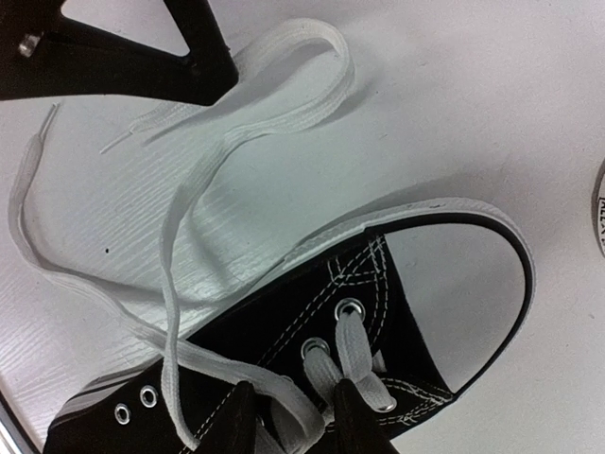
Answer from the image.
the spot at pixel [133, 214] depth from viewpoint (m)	0.138
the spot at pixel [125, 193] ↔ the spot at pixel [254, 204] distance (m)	0.063
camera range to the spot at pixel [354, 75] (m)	0.132
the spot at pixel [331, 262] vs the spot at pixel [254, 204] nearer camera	spot at pixel [331, 262]
